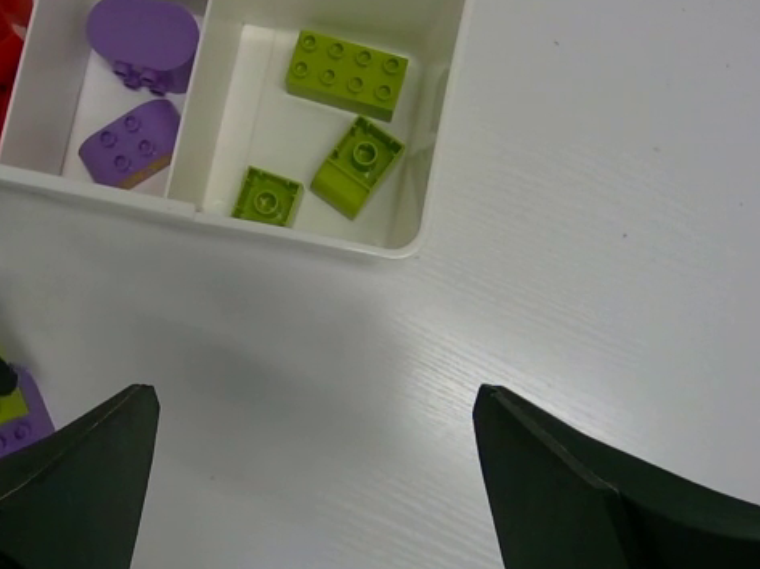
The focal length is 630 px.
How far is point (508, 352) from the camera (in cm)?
36.1
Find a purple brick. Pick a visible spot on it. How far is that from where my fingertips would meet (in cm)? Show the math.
Where the fingertips would meet: pixel (314, 397), depth: about 14.9 cm
Purple brick: pixel (134, 145), depth: about 35.0 cm
Forward = object depth - fingertip depth = 35.0 - 14.9 = 20.1 cm
Right of the fingertips: about -10.4 cm
Down from the fingertips: about -11.0 cm
Total distance = sqrt(forward^2 + right^2 + down^2) = sqrt(20.1^2 + (-10.4)^2 + (-11.0)^2) = 25.2 cm
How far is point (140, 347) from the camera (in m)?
0.369
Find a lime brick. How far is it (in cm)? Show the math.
Location: (349, 76)
Edges: (291, 59), (400, 91)
Size in pixels = sqrt((400 - 291)^2 + (91 - 59)^2) = 114 px
Physical size: about 6.4 cm
Distance = focal length * physical size / size in pixels = 630 * 6.4 / 114 = 35.4 cm
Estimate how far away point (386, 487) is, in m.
0.359
